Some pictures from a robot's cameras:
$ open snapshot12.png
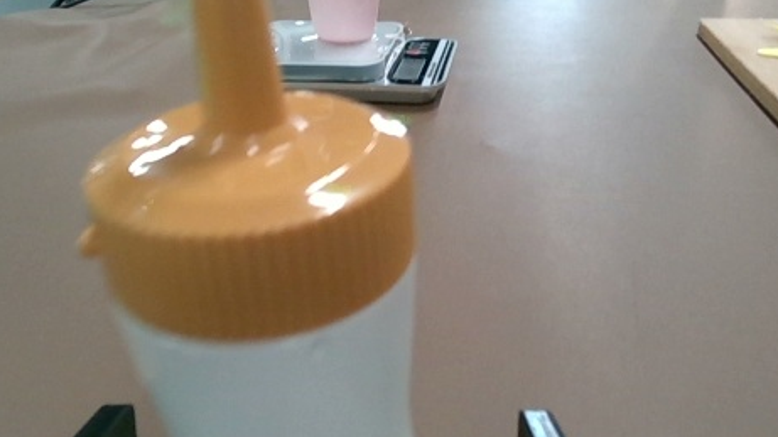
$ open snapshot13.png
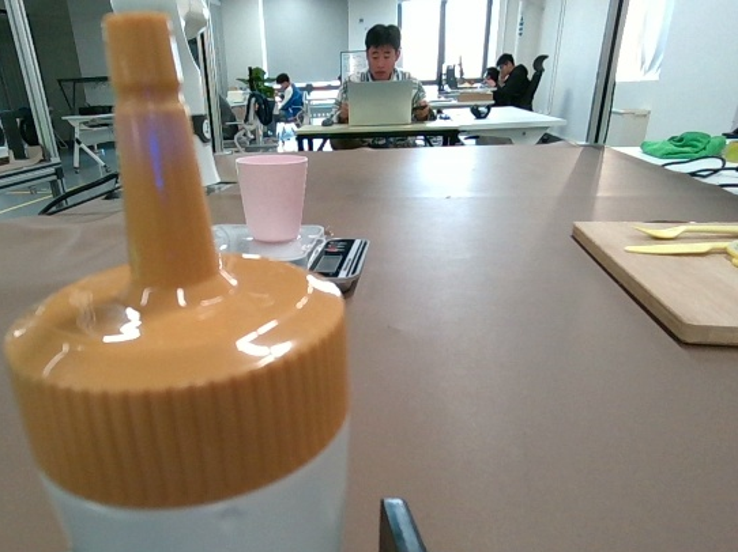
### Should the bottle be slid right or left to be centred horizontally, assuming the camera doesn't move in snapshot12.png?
right

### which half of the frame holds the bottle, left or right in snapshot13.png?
left

